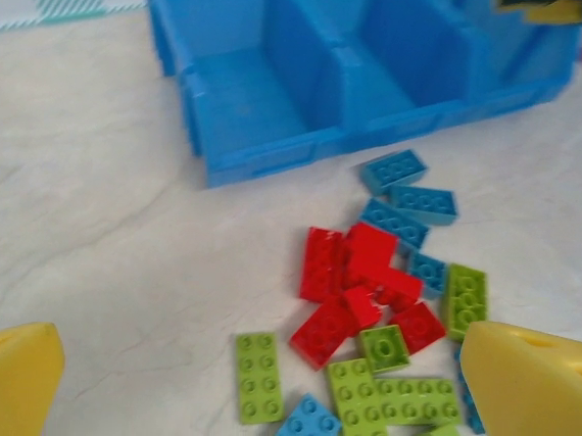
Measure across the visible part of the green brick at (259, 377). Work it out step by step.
True size ~ 3.4 cm
Endpoints: (236, 379), (280, 376)
Size in the image = sqrt((280 - 236)**2 + (379 - 376)**2) = 44 px
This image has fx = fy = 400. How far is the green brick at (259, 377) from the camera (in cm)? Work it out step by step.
Depth = focal length * true size / size in the image = 400 * 3.4 / 44 = 30.9 cm
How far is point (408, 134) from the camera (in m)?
0.444
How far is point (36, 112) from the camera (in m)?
0.450
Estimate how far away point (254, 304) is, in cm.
34.7
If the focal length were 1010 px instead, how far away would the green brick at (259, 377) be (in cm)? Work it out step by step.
Depth = focal length * true size / size in the image = 1010 * 3.4 / 44 = 78.0 cm
